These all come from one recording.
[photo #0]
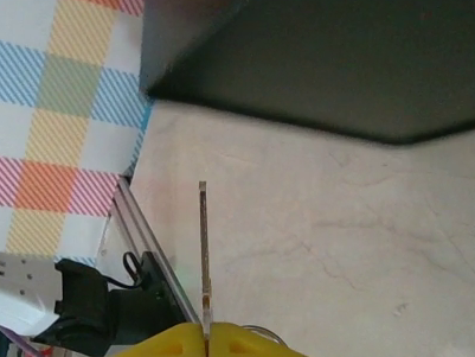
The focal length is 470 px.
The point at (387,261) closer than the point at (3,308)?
Yep
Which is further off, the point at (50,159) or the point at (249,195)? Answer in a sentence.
Of the point at (50,159) and the point at (249,195), the camera is farther from the point at (50,159).
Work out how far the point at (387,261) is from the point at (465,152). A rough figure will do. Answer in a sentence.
In the real scene, the point at (387,261) and the point at (465,152) are separated by 0.08 m, point to point.
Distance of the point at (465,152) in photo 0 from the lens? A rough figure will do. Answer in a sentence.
Seen from the camera, the point at (465,152) in photo 0 lies at a depth of 0.26 m.
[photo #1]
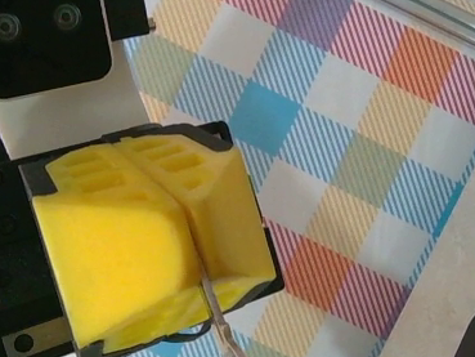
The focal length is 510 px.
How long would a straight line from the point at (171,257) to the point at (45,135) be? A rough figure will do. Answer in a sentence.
Between the point at (171,257) and the point at (45,135), the distance is 0.10 m.
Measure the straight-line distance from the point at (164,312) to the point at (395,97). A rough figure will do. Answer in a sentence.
The real-world distance between the point at (164,312) and the point at (395,97) is approximately 0.73 m.
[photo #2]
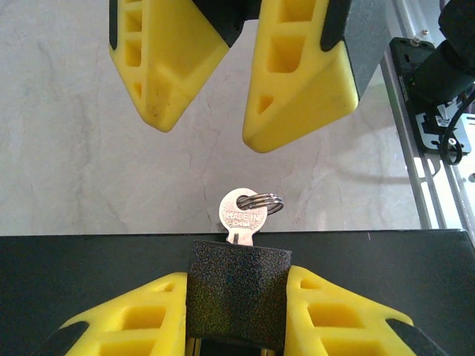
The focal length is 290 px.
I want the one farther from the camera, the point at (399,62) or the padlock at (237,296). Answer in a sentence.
Of the point at (399,62) and the padlock at (237,296), the more remote from the camera is the point at (399,62).
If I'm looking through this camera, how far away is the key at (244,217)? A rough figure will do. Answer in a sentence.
Along the camera's viewing axis, the key at (244,217) is 0.10 m out.
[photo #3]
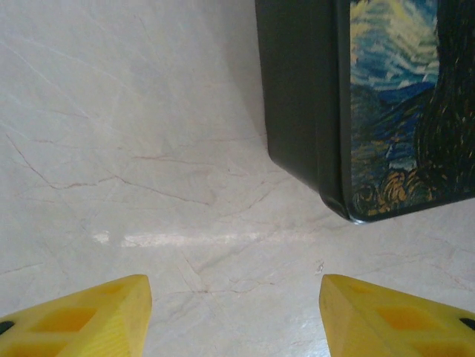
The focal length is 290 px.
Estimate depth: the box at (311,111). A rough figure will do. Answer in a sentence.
The camera sees the box at (311,111) at a depth of 0.12 m.
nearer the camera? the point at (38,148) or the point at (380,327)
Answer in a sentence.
Between the point at (380,327) and the point at (38,148), the nearer to the camera turns out to be the point at (380,327).
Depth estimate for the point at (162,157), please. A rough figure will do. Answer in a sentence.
The point at (162,157) has a depth from the camera of 0.18 m.
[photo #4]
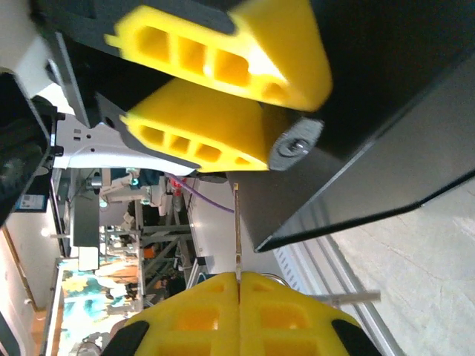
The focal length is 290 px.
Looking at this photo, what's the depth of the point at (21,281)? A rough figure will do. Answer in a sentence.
The estimated depth of the point at (21,281) from the camera is 4.44 m.
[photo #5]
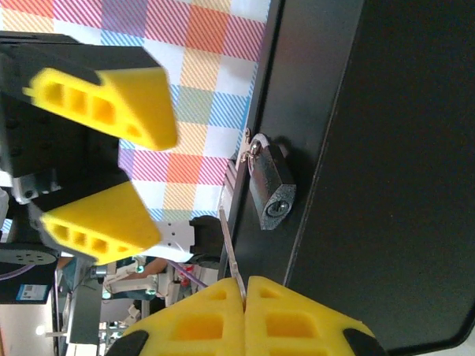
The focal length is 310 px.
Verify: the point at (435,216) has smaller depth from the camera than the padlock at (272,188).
Nope
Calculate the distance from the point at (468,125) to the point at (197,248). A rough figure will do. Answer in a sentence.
The direct distance between the point at (468,125) and the point at (197,248) works out to 0.44 m.
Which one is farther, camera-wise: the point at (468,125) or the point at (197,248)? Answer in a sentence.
Comparing the point at (197,248) and the point at (468,125), the more distant object is the point at (197,248).
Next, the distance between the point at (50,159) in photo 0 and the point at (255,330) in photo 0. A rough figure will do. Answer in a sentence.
The real-world distance between the point at (50,159) in photo 0 and the point at (255,330) in photo 0 is approximately 0.49 m.
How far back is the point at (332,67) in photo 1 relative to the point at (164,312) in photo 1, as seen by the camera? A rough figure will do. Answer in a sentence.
The difference in camera distance, the point at (332,67) in photo 1 minus the point at (164,312) in photo 1, is 0.67 m.
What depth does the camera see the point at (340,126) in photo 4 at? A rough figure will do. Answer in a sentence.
The photo places the point at (340,126) in photo 4 at a depth of 0.11 m.
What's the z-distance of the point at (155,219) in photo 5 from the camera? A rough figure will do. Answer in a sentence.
The photo places the point at (155,219) in photo 5 at a depth of 0.89 m.
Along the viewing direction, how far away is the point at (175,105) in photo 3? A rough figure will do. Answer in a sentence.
Measured from the camera, the point at (175,105) in photo 3 is 0.17 m away.
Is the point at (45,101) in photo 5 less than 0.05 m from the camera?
Nope
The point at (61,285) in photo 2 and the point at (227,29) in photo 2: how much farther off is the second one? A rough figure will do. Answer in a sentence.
The depth of the point at (227,29) in photo 2 exceeds that of the point at (61,285) in photo 2 by 0.05 m.
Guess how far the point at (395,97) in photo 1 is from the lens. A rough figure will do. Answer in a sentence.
The estimated depth of the point at (395,97) in photo 1 from the camera is 0.78 m.
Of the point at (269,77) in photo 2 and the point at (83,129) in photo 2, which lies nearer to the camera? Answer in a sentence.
Comparing how far the point at (269,77) in photo 2 and the point at (83,129) in photo 2 are from the camera, the nearer is the point at (269,77) in photo 2.
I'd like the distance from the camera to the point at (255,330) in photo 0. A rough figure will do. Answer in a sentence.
Along the camera's viewing axis, the point at (255,330) in photo 0 is 0.39 m out.
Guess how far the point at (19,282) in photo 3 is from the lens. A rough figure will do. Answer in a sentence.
The camera sees the point at (19,282) in photo 3 at a depth of 0.18 m.
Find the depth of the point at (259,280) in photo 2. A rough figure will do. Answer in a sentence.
The point at (259,280) in photo 2 appears at a camera distance of 0.08 m.
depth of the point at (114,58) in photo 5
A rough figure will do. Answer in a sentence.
The camera sees the point at (114,58) in photo 5 at a depth of 0.14 m.
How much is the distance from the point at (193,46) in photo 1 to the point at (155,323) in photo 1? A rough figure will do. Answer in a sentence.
The point at (193,46) in photo 1 and the point at (155,323) in photo 1 are 0.70 m apart.
